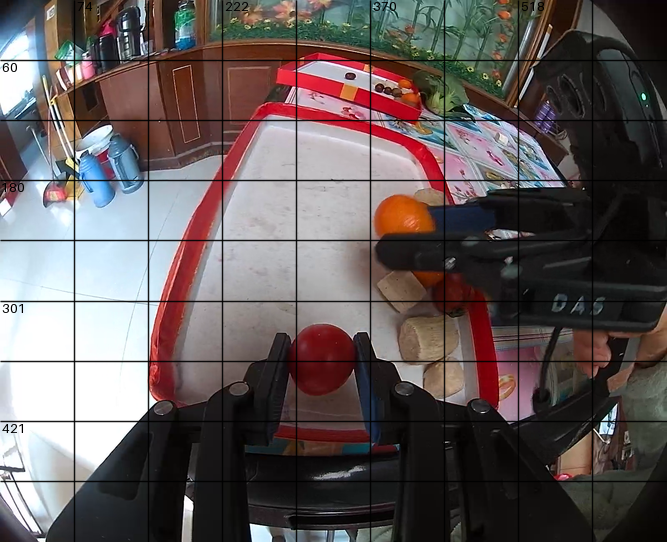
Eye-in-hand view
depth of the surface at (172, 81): 86.5 centimeters.
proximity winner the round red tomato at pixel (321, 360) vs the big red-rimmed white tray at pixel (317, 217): The round red tomato.
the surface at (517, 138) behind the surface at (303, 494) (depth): 41.2 centimeters.
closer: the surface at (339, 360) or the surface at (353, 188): The surface at (339, 360).
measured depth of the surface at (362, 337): 11.2 centimeters.
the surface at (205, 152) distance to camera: 136.0 centimeters.
